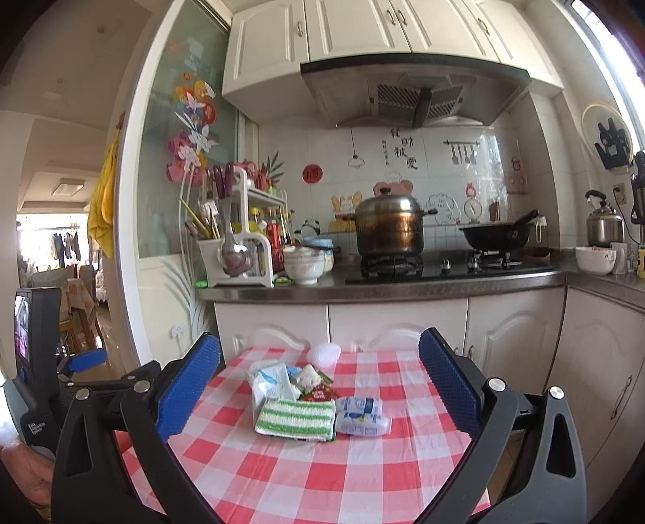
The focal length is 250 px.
(1) How far back from the point at 220,425 is the point at 161,104 along the optical axis?
Solution: 20.5cm
(2) Report the point-to-point distance between the point at 220,425 and the point at 302,398.
Solution: 17.8cm
(3) Compute the depth of the point at 223,287 in camera coordinates.
Solution: 75.9cm
(4) Depth estimate for the point at 435,379, please.
Solution: 8.9cm
(5) quick q: the point at 207,202 under 92cm from the cam?
Solution: yes
(6) Is the point at 302,398 less than 30cm away from where the picture was taken?
Solution: no
(7) Tell me the distance between the point at 292,381 and the point at 435,379.
Solution: 44.3cm
